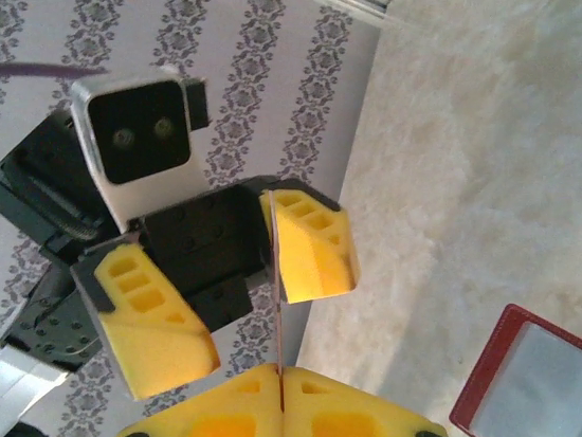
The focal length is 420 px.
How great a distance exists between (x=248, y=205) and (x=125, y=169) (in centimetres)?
6.2

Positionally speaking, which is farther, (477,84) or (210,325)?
(477,84)

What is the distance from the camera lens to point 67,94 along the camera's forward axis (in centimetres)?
67.6

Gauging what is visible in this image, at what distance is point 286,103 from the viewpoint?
0.791 m

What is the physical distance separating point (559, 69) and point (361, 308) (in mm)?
354

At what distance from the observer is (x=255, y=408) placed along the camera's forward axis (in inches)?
2.75

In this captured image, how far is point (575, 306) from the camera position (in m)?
0.292

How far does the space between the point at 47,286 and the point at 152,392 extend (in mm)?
187

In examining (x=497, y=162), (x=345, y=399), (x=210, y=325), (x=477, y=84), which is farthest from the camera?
(x=477, y=84)

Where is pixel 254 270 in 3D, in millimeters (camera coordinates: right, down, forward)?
(-20, 28, 227)

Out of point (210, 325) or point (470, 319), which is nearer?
point (210, 325)

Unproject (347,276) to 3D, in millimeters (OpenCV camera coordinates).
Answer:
(22, 22, 161)

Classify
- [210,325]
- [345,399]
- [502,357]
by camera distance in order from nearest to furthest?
[345,399] → [210,325] → [502,357]

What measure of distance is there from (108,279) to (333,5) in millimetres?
797

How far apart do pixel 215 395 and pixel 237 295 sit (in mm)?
144

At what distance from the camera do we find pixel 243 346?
78.3 centimetres

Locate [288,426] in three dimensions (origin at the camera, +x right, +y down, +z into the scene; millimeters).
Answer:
(0, 33, 64)

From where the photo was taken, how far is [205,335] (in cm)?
13.0

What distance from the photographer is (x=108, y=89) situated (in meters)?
0.165

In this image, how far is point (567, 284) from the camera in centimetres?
30.2

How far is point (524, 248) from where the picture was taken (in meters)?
0.346

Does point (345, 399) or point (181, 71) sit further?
point (181, 71)

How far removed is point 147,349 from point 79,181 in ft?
0.474
